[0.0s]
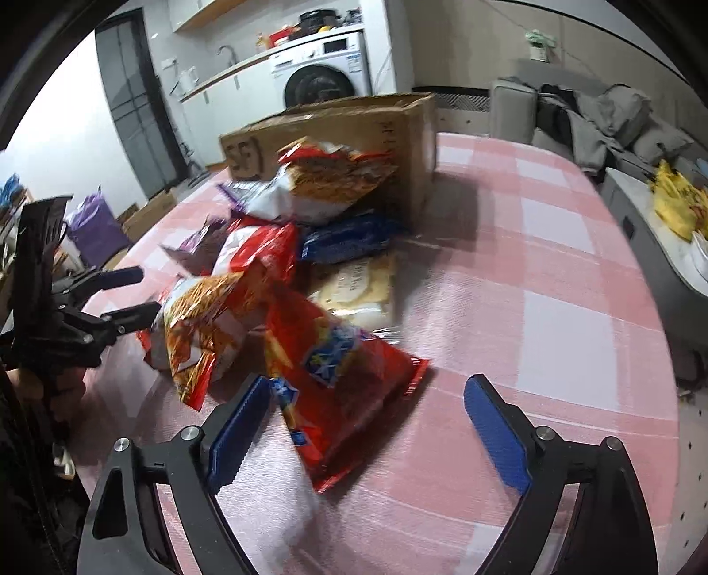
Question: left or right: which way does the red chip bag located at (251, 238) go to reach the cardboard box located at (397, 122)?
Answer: right

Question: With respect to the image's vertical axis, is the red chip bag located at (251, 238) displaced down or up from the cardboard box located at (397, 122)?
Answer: down

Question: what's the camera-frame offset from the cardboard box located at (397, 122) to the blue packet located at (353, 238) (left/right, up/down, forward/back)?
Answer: left: 3.4 centimeters, then down: 8.9 centimeters, then forward: 3.3 centimeters

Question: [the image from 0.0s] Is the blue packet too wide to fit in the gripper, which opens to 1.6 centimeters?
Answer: yes

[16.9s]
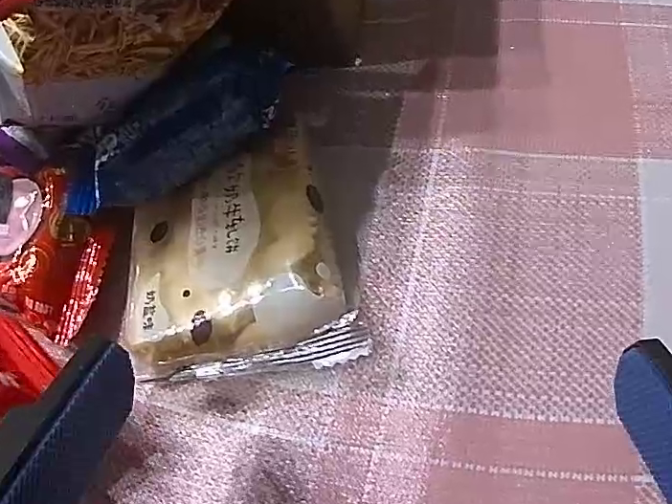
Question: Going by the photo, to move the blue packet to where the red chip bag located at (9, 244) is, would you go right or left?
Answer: left

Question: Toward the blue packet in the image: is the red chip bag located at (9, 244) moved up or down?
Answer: up

